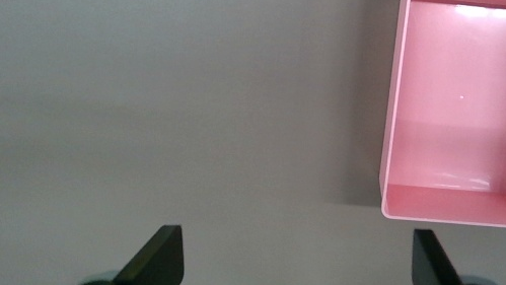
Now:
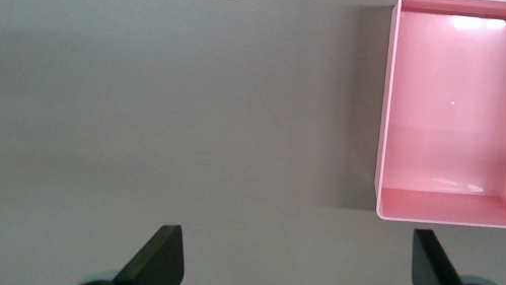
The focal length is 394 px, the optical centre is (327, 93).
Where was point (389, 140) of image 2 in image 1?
[395, 135]
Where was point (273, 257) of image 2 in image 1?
[273, 254]
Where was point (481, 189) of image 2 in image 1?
[489, 187]
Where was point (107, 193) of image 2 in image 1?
[103, 187]
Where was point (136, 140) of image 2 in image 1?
[132, 133]
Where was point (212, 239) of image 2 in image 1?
[211, 236]
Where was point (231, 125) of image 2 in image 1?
[231, 118]
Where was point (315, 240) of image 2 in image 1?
[317, 238]
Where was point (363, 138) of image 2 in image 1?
[368, 133]
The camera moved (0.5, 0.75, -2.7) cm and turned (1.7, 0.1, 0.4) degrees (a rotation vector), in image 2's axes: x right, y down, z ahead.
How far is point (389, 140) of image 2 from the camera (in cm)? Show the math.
Match in image 1: (395, 135)
Lens distortion: small
Corrected for the turn = (395, 135) rotated by (-1.7, -0.1, -0.4) degrees = (395, 146)
Disparity in x = 395 - 389 = 6 px, too small to triangulate
Depth ≈ 64.1 cm
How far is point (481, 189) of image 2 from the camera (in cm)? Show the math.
Match in image 1: (489, 187)
Lens distortion: small
Corrected for the turn = (489, 187) rotated by (-1.7, -0.1, -0.4) degrees = (490, 198)
Disparity in x = 490 - 481 = 9 px, too small to triangulate
Depth ≈ 65.3 cm
